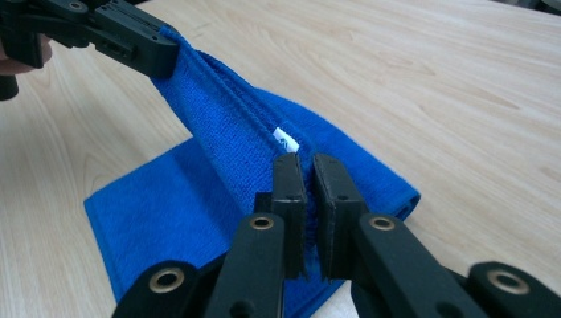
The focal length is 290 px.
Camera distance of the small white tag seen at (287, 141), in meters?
0.114 m.

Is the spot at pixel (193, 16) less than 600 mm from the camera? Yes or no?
Yes.

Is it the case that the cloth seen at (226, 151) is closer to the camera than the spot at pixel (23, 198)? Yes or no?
Yes.

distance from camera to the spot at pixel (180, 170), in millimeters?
204 mm.

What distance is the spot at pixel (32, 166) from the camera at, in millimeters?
231 mm.

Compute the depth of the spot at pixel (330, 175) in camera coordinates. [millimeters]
88 mm.

